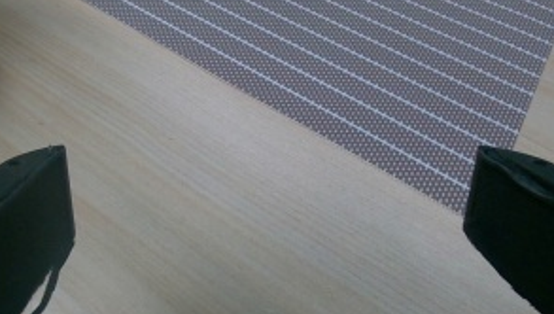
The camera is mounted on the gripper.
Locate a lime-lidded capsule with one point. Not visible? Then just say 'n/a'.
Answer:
n/a
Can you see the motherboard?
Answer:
No.
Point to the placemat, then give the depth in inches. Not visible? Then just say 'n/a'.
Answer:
(418, 53), 8.2 in
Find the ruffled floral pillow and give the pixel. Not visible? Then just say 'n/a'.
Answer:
n/a
